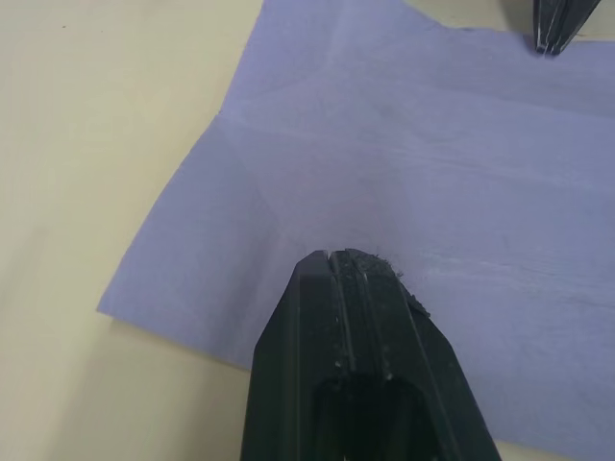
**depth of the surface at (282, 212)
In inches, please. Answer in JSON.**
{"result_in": 4.1}

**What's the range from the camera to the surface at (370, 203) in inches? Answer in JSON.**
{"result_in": 4.2}

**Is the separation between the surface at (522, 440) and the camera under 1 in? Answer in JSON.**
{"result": false}

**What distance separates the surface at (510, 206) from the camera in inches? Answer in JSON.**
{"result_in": 4.2}

